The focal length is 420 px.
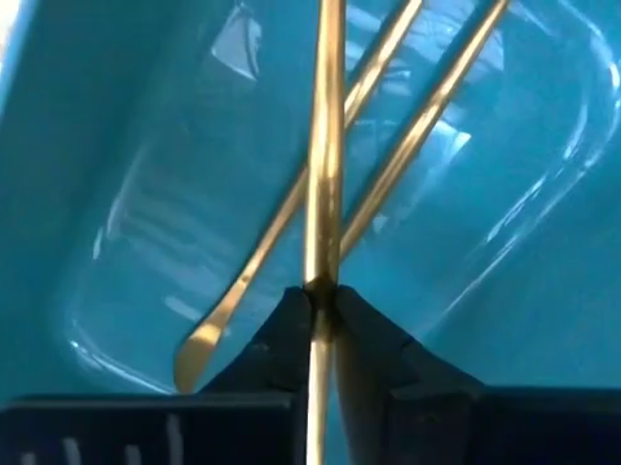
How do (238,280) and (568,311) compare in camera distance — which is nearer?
(568,311)

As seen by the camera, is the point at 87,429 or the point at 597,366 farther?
the point at 597,366

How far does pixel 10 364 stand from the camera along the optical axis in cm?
15.8

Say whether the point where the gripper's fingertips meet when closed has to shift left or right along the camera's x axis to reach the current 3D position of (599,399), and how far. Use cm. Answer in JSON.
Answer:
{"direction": "right", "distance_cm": 2.2}

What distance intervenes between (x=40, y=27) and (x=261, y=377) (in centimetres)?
8.6

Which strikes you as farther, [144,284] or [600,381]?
[144,284]

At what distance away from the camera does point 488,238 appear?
0.608 feet

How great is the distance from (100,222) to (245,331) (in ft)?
0.280

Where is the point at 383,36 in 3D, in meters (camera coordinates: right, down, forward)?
(0.026, -0.071, 0.153)

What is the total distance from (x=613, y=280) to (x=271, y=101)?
135 mm

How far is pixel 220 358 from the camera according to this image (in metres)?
0.213

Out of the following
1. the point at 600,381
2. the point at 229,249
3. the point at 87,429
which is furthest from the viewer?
the point at 229,249

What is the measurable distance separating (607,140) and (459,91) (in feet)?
0.194

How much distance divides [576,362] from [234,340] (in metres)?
0.142

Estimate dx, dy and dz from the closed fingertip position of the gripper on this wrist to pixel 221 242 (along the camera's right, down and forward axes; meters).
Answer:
(-0.042, -0.016, 0.076)

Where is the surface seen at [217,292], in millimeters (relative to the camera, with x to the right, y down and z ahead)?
(-44, 29, 196)

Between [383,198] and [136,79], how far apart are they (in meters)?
0.108

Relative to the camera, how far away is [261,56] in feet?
0.508

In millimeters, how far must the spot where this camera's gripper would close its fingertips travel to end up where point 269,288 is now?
90

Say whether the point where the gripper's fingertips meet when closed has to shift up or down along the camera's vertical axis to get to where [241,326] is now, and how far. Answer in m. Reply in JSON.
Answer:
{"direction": "down", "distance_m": 0.027}

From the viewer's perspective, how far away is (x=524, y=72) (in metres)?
0.160

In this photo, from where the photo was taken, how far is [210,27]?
15.0 centimetres

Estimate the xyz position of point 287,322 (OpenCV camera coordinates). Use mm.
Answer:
(-5, 18, 82)

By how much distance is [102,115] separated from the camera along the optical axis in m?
0.137

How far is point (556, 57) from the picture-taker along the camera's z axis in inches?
6.21

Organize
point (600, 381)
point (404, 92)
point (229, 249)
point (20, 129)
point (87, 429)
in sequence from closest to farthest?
point (87, 429) → point (20, 129) → point (600, 381) → point (404, 92) → point (229, 249)

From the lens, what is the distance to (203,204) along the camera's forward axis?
17.8cm
